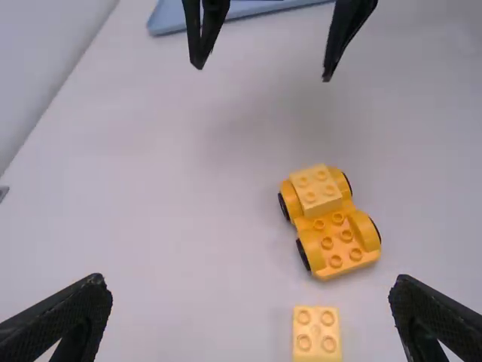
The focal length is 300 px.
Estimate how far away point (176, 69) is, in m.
0.47
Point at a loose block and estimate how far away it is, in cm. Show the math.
Position in the image: (317, 333)
Opposite edges: (292, 334), (340, 334)
Span in pixels = 340 − 292 = 48 px
Physical span ≈ 3.2 cm
Distance = focal length × physical span / span in pixels = 300 × 3.2 / 48 = 20.0 cm
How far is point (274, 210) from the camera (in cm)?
28.0
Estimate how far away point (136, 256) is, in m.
0.29
